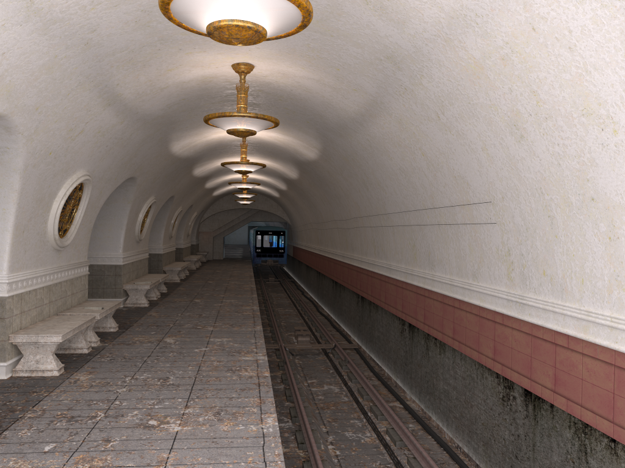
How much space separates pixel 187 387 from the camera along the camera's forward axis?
6.18 meters

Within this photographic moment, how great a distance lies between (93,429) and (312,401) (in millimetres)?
5077

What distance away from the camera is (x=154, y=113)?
8.39 metres

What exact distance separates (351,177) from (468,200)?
5090 mm

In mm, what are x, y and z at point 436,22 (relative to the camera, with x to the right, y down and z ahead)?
(1016, -1738, 4449)

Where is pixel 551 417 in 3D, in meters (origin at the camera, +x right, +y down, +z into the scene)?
(2.25, 1.73, 5.10)

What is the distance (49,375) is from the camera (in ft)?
21.5

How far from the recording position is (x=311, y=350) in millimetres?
13504

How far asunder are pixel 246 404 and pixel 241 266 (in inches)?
851

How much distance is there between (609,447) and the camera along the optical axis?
4285 millimetres

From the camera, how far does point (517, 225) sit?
5392mm

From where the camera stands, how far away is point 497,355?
600cm

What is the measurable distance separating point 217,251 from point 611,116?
30822mm

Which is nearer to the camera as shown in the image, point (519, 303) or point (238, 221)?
point (519, 303)

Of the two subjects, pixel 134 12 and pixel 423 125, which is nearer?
pixel 134 12

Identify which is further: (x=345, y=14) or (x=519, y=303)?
(x=519, y=303)

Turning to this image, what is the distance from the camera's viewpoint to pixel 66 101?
5.95 m

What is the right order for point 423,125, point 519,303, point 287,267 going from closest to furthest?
point 519,303 < point 423,125 < point 287,267

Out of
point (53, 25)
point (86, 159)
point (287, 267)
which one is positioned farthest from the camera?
point (287, 267)

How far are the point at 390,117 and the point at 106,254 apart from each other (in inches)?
317

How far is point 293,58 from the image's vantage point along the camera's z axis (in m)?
6.67

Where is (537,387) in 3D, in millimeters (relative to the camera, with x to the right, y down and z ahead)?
(2146, 1465, 5164)

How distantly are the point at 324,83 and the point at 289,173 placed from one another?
9976 mm
